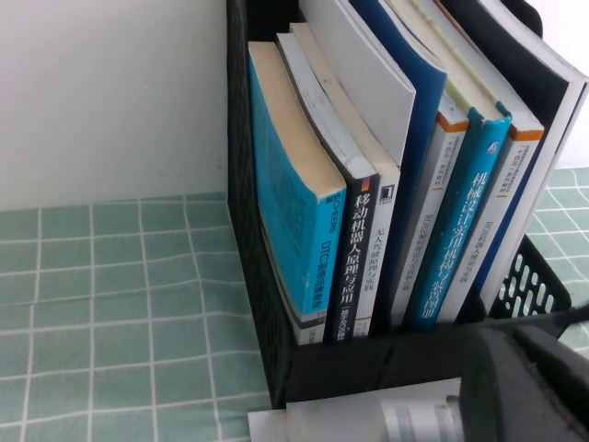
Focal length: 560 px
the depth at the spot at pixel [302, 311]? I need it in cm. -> ~39.2 centimetres
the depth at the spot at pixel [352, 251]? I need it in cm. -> ~36.8 centimetres
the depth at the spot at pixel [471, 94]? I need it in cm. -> ~35.0 centimetres
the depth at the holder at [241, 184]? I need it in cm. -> ~54.2 centimetres
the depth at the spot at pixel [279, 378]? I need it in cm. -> ~45.0 centimetres
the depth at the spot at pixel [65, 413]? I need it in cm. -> ~45.0 centimetres
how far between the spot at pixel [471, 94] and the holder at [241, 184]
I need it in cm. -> ~25.5 centimetres
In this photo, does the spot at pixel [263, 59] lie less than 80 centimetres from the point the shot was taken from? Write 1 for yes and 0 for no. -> 1
